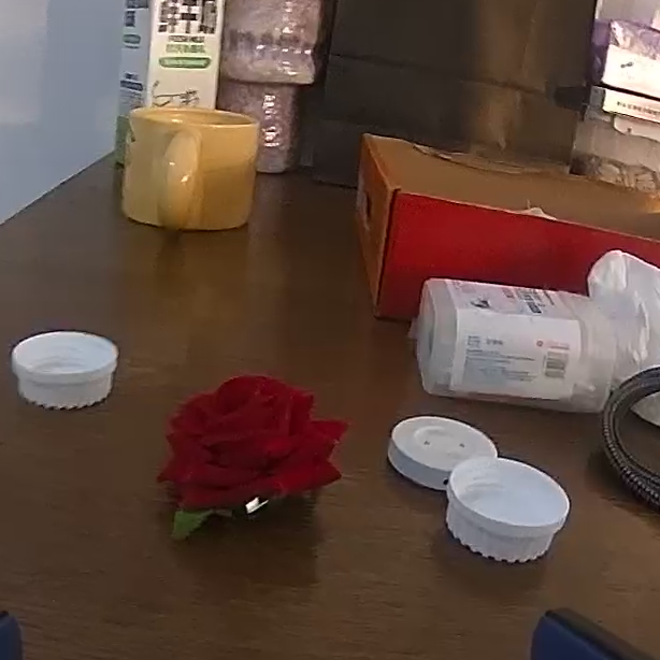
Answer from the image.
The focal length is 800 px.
If the gripper traveled in a straight line from the camera to each object, which trip would be shorter, the soft dark-red rose bloom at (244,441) or the yellow mug? Format: JSON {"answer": "the soft dark-red rose bloom"}
Pulled directly away from the camera, would the yellow mug lead the way ahead of the soft dark-red rose bloom? Format: JSON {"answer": "yes"}
Reading the picture downward from its upper edge, which comes last, the soft dark-red rose bloom or the yellow mug? Format: JSON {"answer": "the soft dark-red rose bloom"}
